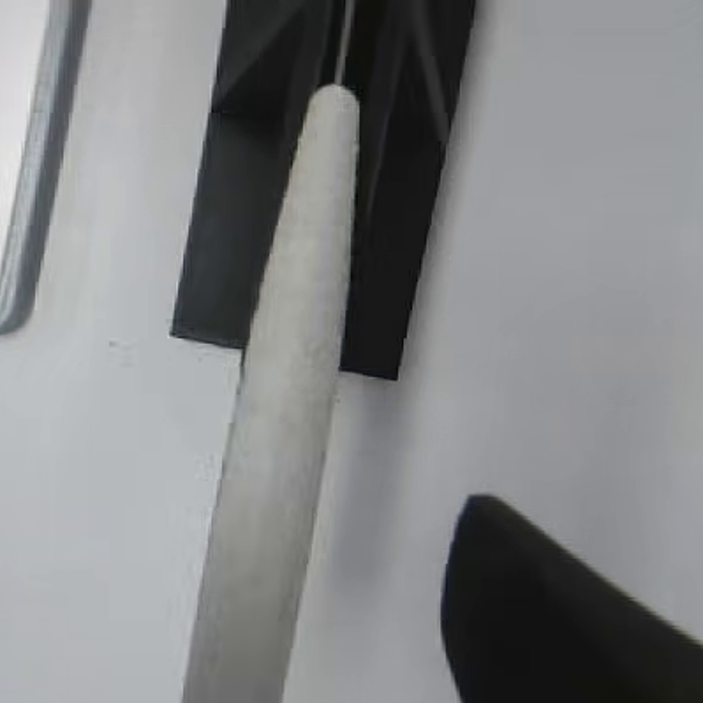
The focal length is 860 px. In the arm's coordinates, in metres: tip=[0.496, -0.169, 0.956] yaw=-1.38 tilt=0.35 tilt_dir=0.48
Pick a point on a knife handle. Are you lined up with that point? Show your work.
Knife handle: pixel (282, 425)
Spot straight below the gripper: (234, 509)
Offset right in the image ~ 0.009 m
Offset up in the image ~ 0.016 m
Image right, in the arm's axes = (cos(yaw), sin(yaw)) = (cos(-1.38), sin(-1.38)) = (0.190, -0.982)
Image up, in the arm's axes = (-sin(yaw), cos(yaw)) = (0.982, 0.190)
Move = offset right * image right + offset up * image up = 0.009 * (0.190, -0.982) + 0.016 * (0.982, 0.190) = (0.017, -0.006) m
Target = tip + move = (0.496, -0.169) + (0.017, -0.006) = (0.513, -0.175) m
Length of the move = sqrt(0.017**2 + (-0.006)**2) = 0.018 m
Lined up (within 0.02 m)? 0.018 < 0.02, so yes
